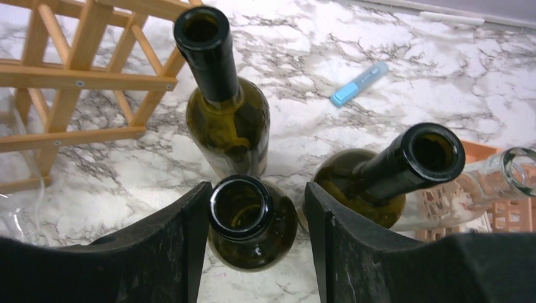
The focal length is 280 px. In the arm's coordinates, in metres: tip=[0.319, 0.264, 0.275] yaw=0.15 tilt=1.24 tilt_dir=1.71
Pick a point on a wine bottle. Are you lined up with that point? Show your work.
Wine bottle: at (367, 179)
Where the gripper would land if lowered vertically: (259, 188)
Gap right in the image ≈ 0.067 m
Gap up in the image ≈ 0.010 m
Image right, in the arm's axes = (cos(yaw), sin(yaw)) = (cos(0.15), sin(0.15)) = (0.989, 0.149)
Image up, in the arm's axes = (-sin(yaw), cos(yaw)) = (-0.149, 0.989)
Move = gap right · image right + gap up · image up = 0.067 · (0.989, 0.149) + 0.010 · (-0.149, 0.989) = (0.065, 0.020) m
New position = tip + move = (0.319, 0.264) + (0.065, 0.020) = (0.384, 0.284) m
Distance to move = √(0.065² + 0.020²) = 0.068 m
Lined up (within 0.02 m)? 0.068 ≥ 0.02, so no
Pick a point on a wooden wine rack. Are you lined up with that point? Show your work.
Wooden wine rack: at (30, 75)
Where the gripper would land if lowered vertically: (259, 188)
Gap right in the image ≈ -0.211 m
Gap up in the image ≈ 0.120 m
Image right, in the arm's axes = (cos(yaw), sin(yaw)) = (cos(0.15), sin(0.15)) = (0.989, 0.149)
Image up, in the arm's axes = (-sin(yaw), cos(yaw)) = (-0.149, 0.989)
Move = gap right · image right + gap up · image up = -0.211 · (0.989, 0.149) + 0.120 · (-0.149, 0.989) = (-0.227, 0.087) m
New position = tip + move = (0.319, 0.264) + (-0.227, 0.087) = (0.092, 0.351) m
Distance to move = √((-0.227)² + 0.087²) = 0.243 m
Lined up (within 0.02 m)? 0.243 ≥ 0.02, so no
